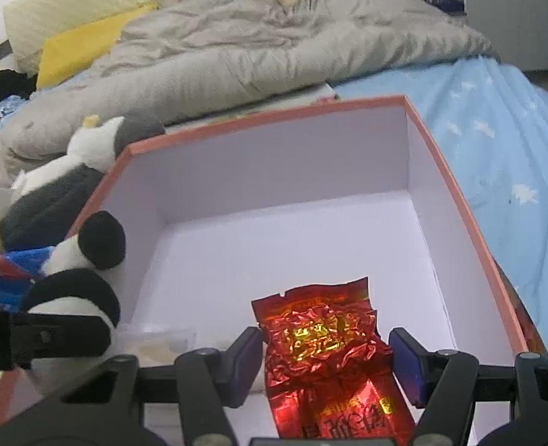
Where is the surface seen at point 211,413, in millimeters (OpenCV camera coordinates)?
(-14, 40, 72)

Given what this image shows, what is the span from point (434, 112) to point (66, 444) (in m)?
0.58

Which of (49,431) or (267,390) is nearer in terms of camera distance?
(49,431)

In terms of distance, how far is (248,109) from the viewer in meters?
0.64

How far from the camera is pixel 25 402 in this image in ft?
0.65

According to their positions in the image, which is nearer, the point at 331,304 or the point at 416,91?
the point at 331,304

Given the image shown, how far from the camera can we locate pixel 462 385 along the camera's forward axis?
3.00 inches

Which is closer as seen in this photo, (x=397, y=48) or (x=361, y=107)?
(x=361, y=107)

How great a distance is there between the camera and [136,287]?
1.246ft

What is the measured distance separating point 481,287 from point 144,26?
113.7 centimetres

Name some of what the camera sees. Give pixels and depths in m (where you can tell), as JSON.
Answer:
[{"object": "panda", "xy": [79, 261], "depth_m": 0.191}, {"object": "crinkled red foil packet", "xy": [328, 343], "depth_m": 0.142}, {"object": "grey duvet", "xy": [241, 49]}]

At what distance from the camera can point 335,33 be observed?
2.251 feet

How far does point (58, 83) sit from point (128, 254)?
151.7 cm

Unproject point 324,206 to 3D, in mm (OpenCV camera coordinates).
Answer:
(55, -19, 413)

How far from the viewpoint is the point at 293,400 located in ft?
0.43

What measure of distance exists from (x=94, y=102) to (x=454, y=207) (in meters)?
0.67

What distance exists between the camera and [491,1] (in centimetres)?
134.6

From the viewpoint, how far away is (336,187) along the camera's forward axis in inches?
16.13
